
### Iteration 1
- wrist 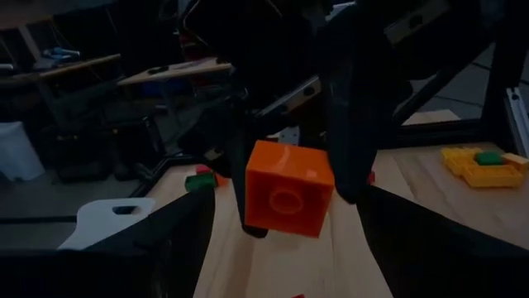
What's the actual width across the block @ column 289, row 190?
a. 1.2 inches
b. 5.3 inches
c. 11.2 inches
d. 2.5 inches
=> a. 1.2 inches

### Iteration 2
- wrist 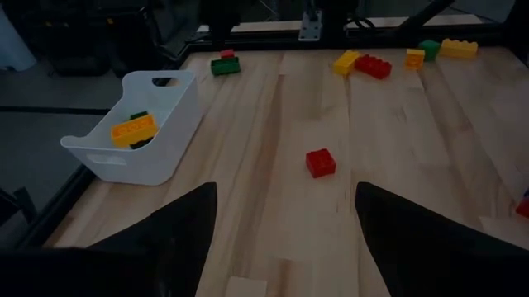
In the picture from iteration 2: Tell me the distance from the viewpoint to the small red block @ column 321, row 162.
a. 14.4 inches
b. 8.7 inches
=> a. 14.4 inches
